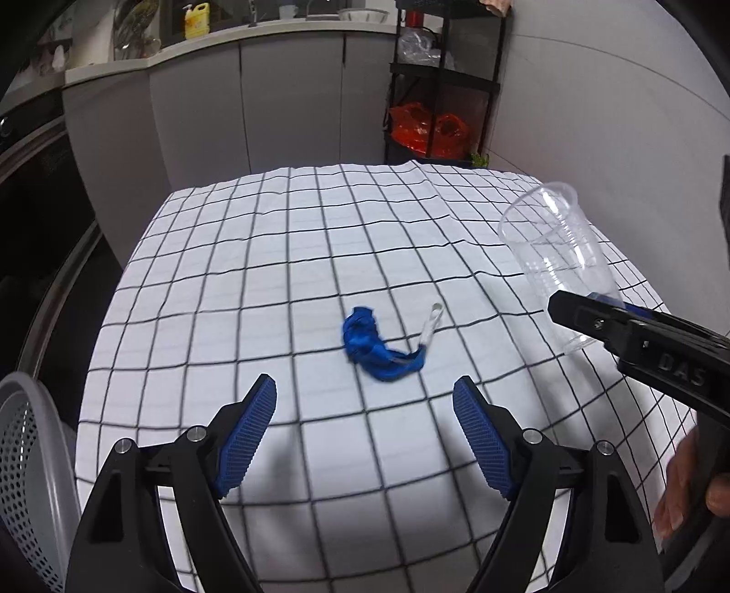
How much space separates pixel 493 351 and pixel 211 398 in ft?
0.634

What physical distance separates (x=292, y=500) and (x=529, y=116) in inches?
32.93

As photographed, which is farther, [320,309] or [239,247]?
[239,247]

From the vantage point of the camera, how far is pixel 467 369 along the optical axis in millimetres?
175

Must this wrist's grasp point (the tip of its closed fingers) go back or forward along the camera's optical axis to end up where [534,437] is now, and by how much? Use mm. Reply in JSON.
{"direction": "back", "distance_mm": 62}

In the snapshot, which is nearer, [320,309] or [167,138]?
[320,309]

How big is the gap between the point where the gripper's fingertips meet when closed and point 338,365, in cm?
4.7

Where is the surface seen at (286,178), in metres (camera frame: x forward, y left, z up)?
(0.351, 0.110, 0.178)

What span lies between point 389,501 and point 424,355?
96mm

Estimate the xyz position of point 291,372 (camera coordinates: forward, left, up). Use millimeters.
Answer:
(168, 47, -42)

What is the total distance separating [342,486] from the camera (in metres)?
0.124

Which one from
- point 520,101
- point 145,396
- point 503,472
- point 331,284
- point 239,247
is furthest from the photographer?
point 520,101

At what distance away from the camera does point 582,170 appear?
0.418m

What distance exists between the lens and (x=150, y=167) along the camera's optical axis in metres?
0.660

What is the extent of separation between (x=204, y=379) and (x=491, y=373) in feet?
0.630

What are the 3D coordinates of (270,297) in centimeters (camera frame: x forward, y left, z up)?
(20.9, 7.4, 0.6)

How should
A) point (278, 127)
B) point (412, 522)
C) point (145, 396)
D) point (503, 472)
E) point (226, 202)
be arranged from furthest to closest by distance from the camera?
1. point (278, 127)
2. point (226, 202)
3. point (145, 396)
4. point (412, 522)
5. point (503, 472)

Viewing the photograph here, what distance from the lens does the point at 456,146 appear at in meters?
0.699

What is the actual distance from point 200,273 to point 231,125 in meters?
0.882

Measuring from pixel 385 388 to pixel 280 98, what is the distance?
1013mm

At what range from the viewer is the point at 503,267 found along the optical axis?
0.249m

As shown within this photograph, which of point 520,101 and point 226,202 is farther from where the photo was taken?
point 520,101

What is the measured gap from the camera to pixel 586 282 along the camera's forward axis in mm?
125

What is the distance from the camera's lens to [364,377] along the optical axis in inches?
6.65

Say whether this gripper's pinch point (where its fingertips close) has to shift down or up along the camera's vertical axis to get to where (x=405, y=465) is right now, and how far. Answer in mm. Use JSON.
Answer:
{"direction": "down", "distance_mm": 52}

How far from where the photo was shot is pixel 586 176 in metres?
0.414

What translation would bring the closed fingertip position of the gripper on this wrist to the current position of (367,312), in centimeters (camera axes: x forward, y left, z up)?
(5.7, -0.1, 3.0)
